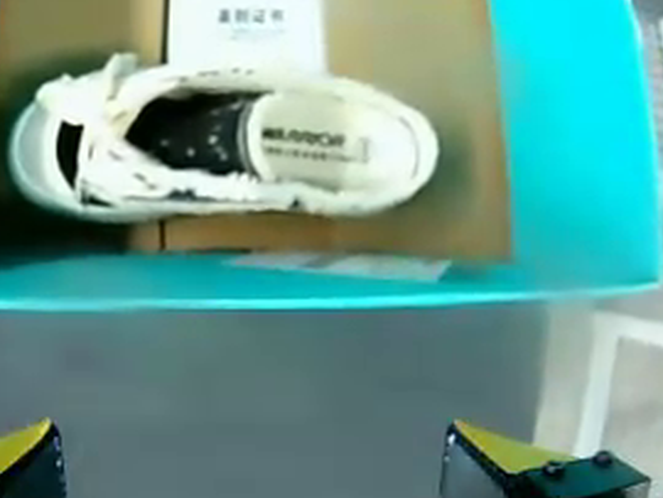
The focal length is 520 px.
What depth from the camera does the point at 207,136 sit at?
258 mm

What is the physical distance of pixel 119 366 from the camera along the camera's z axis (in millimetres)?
330

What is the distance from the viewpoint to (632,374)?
20.44 inches

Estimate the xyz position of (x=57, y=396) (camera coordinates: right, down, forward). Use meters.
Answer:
(-0.192, 0.106, 0.323)

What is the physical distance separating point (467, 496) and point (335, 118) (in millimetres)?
249

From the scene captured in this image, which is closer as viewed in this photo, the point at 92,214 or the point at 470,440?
the point at 470,440

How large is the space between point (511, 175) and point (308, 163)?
152 millimetres

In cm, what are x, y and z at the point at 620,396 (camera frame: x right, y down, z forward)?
(33.7, 16.4, 51.5)

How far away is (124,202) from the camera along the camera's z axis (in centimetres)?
26.1

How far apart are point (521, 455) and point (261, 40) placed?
320 mm

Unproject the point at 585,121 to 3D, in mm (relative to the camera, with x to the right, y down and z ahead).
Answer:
(150, -73, 272)

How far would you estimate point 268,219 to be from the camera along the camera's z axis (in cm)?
34.2

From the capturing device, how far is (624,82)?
234mm

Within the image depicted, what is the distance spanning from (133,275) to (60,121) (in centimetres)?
11.0

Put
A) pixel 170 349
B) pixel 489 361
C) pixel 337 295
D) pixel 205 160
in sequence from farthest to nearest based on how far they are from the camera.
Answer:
pixel 489 361, pixel 170 349, pixel 205 160, pixel 337 295

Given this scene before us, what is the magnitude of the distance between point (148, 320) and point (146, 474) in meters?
0.116

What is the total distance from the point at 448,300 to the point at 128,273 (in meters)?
0.154

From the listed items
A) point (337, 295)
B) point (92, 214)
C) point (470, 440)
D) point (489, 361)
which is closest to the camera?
point (470, 440)

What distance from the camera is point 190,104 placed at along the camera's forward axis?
0.278 m

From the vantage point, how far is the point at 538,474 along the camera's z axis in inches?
3.32

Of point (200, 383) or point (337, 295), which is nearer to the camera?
point (337, 295)

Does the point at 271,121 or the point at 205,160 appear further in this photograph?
the point at 271,121

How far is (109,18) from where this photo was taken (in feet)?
1.062
